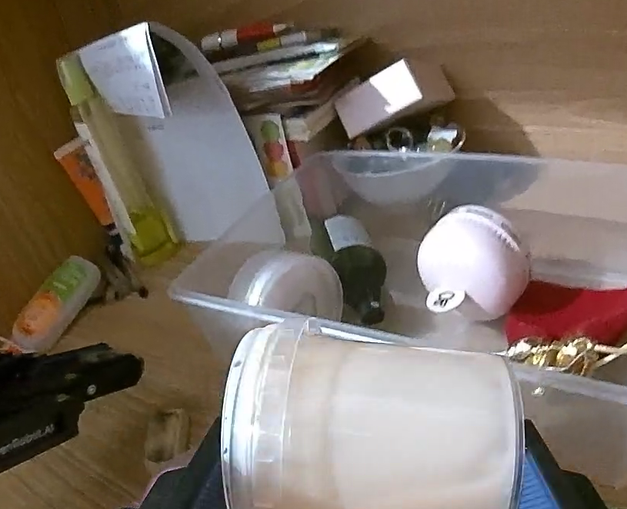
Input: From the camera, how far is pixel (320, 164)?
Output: 0.348 metres.
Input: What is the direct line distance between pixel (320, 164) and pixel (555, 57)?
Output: 0.205 metres.
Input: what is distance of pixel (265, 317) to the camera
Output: 0.213 metres.
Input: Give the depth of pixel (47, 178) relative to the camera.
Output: 0.432 metres.
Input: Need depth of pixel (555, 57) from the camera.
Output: 0.318 metres.
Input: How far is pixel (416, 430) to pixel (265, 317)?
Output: 0.126 metres.
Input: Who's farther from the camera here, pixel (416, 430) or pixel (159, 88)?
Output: Pixel (159, 88).
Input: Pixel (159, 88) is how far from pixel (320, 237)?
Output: 0.149 metres.
